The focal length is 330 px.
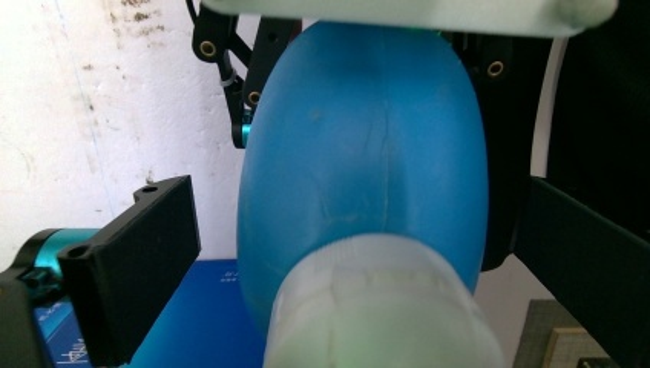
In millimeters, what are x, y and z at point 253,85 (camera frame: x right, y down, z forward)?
(-25, -36, 120)

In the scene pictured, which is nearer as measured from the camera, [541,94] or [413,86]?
[413,86]

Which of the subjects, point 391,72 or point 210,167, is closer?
point 391,72

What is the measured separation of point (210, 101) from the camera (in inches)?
10.90

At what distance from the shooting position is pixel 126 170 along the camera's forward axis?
0.291m

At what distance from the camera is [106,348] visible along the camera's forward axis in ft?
0.211

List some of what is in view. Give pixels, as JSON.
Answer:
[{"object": "white cap", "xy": [379, 307]}]

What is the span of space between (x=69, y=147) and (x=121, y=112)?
5.7 centimetres

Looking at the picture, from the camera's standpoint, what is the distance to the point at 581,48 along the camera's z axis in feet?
0.928

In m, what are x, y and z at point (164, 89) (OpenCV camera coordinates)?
(-0.131, -0.077, 0.272)

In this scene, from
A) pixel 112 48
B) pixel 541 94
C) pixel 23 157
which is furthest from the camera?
pixel 541 94

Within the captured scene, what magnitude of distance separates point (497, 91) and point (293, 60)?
304 millimetres

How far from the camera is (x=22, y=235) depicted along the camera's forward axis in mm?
304

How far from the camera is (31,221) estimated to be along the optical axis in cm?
30.1

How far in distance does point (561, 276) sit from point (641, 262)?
0.019 metres

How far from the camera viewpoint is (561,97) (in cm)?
31.2

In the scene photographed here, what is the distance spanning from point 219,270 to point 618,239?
0.289 metres

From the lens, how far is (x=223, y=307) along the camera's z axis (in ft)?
0.834
